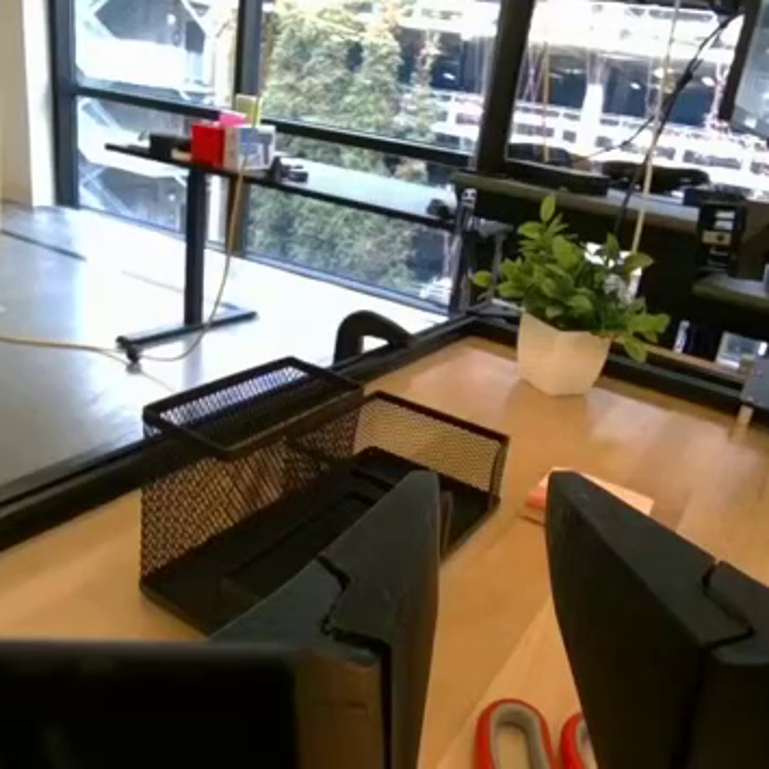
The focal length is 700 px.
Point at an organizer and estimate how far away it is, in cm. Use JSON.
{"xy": [289, 451], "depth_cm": 37.4}
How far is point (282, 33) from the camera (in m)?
3.50
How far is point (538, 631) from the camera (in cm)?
36.3
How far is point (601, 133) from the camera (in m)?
3.04
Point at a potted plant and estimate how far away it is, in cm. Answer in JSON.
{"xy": [568, 282], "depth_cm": 62.1}
